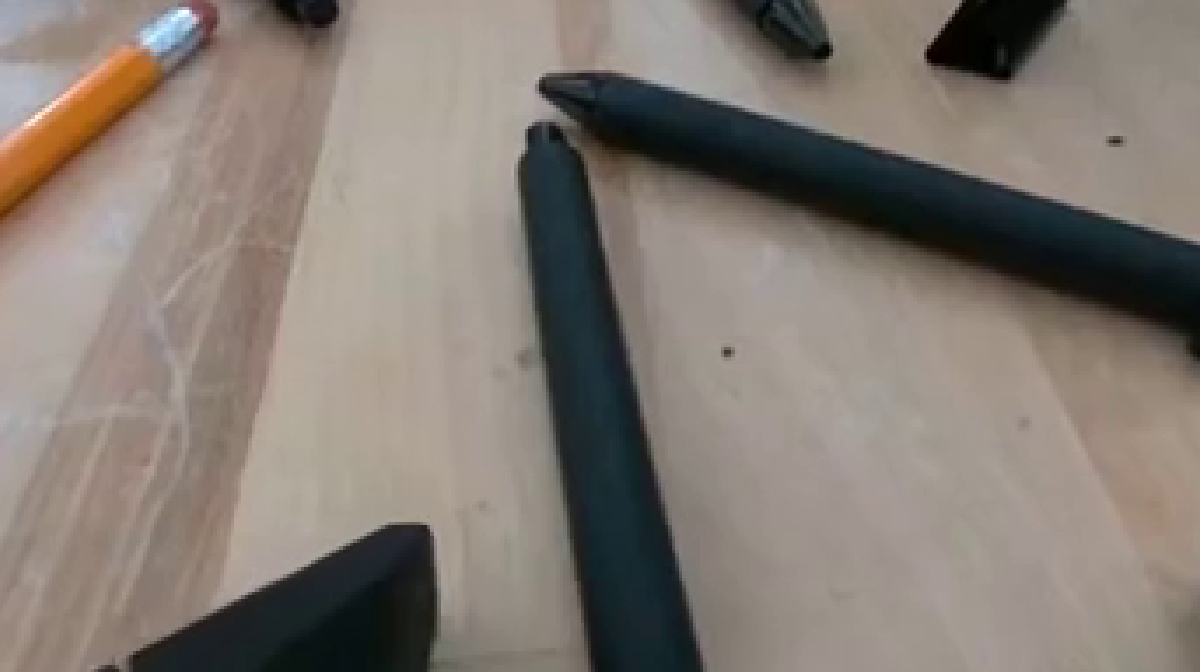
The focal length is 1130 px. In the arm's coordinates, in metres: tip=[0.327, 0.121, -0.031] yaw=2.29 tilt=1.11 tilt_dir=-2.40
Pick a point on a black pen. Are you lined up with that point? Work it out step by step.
Black pen: at (627, 617)
Spot straight below the gripper: (814, 597)
Error right in the image ≈ -0.017 m
Error up in the image ≈ -0.008 m
Image right, in the arm's axes = (cos(yaw), sin(yaw)) = (cos(2.29), sin(2.29)) = (-0.659, 0.752)
Image up, in the arm's axes = (-sin(yaw), cos(yaw)) = (-0.752, -0.659)
Move = error right × image right + error up × image up = -0.017 × (-0.659, 0.752) + (-0.008) × (-0.752, -0.659) = (0.017, -0.008) m
Goal = tip + move = (0.327, 0.121) + (0.017, -0.008) = (0.344, 0.113) m
Distance to move = √(0.017² + (-0.008)²) = 0.019 m
Lined up (within 0.02 m)? 0.019 < 0.02, so yes
